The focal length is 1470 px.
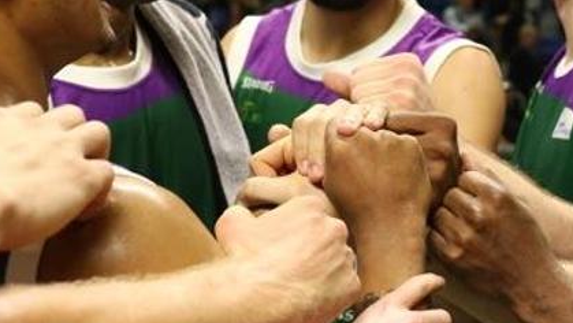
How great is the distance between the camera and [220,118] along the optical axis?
11.3ft

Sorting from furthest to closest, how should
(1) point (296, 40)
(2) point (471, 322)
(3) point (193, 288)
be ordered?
(1) point (296, 40), (2) point (471, 322), (3) point (193, 288)

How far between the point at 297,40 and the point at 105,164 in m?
2.65

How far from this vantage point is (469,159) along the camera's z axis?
2.47 m

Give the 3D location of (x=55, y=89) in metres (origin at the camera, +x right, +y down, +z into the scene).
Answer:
(-0.52, -0.16, 3.35)

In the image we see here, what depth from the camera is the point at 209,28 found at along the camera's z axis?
145 inches

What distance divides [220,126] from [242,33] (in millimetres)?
1060

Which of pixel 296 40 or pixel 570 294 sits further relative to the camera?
pixel 296 40

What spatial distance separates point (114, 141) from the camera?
3.31 meters

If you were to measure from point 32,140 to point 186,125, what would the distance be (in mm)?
1872

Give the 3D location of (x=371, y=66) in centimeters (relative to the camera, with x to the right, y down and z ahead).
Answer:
(14, -15, 237)

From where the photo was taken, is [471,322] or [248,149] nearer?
[471,322]

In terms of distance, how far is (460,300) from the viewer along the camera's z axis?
7.78ft

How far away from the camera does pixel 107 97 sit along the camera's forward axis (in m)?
3.34

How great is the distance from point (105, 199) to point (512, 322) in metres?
0.82

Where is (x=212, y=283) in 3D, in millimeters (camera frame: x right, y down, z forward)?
(-81, 134, 1624)

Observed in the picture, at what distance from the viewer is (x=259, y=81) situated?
4198 mm

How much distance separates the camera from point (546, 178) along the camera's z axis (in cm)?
365

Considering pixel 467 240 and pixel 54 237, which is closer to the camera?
pixel 54 237

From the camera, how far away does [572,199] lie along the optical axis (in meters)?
3.57

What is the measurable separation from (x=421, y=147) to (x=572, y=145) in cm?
155

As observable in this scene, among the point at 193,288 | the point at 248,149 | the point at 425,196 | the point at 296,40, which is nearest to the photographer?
the point at 193,288

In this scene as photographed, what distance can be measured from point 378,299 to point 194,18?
185 centimetres
